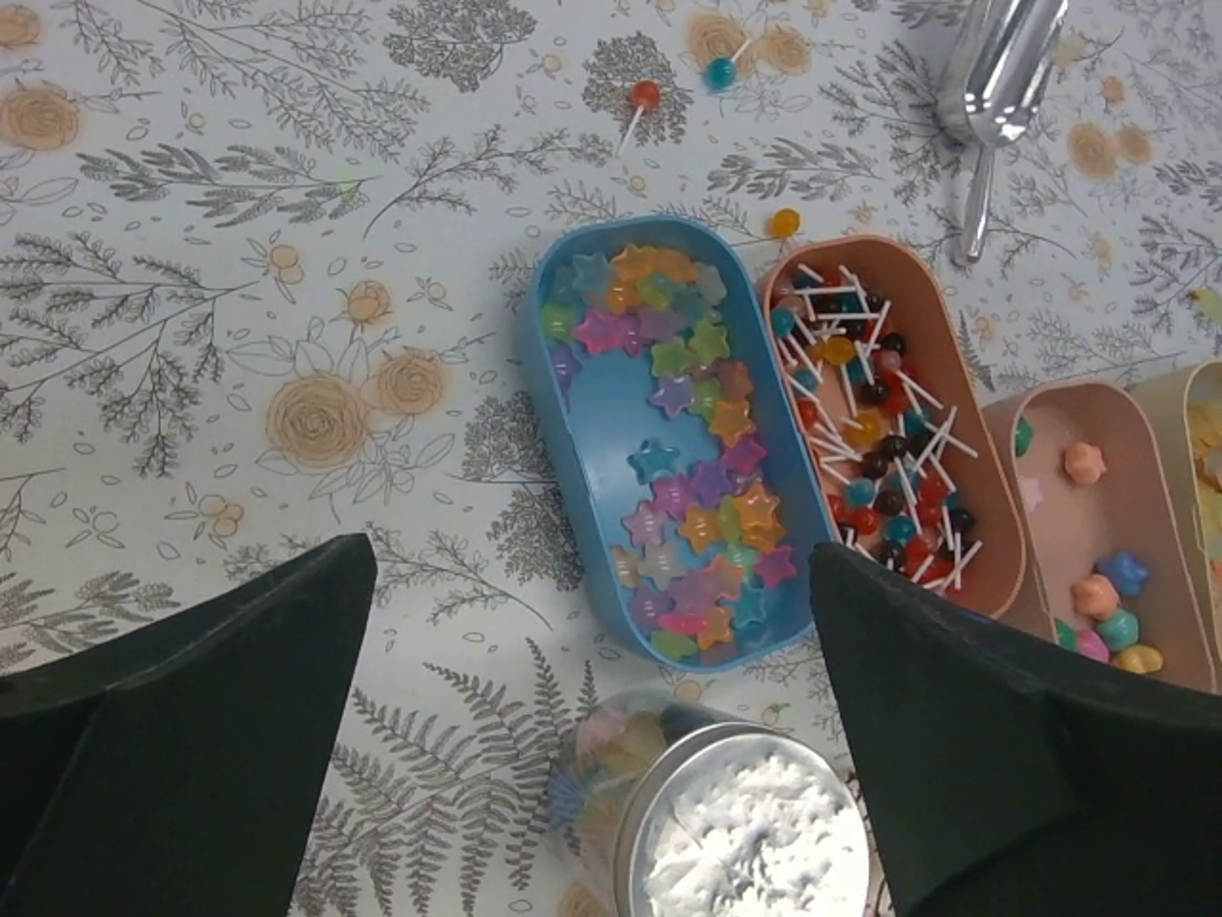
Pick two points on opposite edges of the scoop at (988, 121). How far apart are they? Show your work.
Physical size ~ 5.1 cm
Edges: (937, 104), (1024, 133)
Size in the image = sqrt((1024 - 937)**2 + (133 - 104)**2) = 92 px
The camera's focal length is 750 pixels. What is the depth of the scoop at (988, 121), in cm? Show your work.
Depth = focal length * physical size / size in the image = 750 * 5.1 / 92 = 41.6 cm
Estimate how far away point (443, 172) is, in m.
0.340
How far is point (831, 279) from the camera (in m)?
0.369
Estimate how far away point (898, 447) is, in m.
0.369
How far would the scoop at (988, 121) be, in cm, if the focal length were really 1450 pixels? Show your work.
Depth = focal length * physical size / size in the image = 1450 * 5.1 / 92 = 80.4 cm
